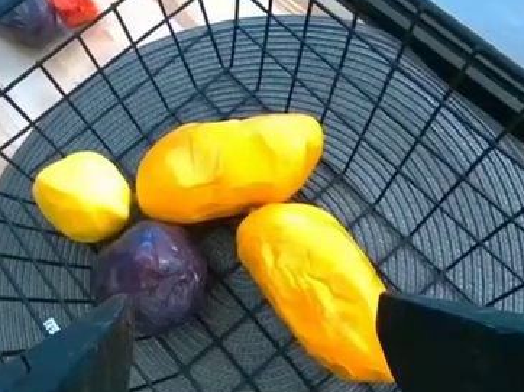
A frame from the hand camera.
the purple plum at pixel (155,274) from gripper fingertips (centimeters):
14.6
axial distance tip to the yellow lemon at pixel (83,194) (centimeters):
17.5
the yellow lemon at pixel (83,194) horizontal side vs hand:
left
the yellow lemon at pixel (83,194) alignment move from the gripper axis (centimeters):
9.0 left; 2.1 down
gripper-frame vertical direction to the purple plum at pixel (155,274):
down
